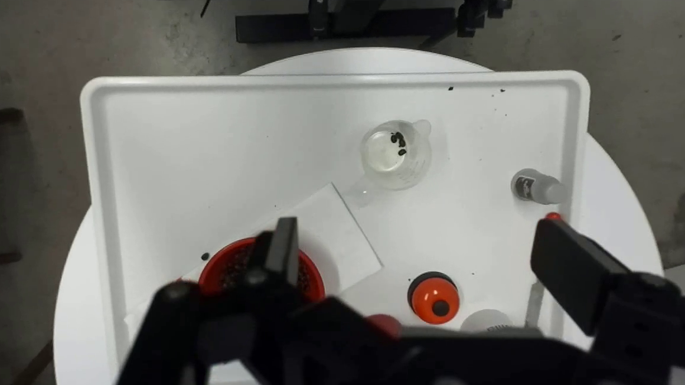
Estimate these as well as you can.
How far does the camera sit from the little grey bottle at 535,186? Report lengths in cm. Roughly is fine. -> 57 cm.
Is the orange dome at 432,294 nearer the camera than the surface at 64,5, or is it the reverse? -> The orange dome at 432,294.
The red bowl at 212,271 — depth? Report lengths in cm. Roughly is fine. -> 57 cm.
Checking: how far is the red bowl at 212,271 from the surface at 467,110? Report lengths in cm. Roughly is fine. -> 41 cm.
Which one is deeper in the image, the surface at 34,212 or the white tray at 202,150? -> The surface at 34,212.
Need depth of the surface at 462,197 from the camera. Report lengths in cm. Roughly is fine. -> 62 cm.
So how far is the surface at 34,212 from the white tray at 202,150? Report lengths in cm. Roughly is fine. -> 111 cm.
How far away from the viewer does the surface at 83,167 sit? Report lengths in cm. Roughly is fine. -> 134 cm.
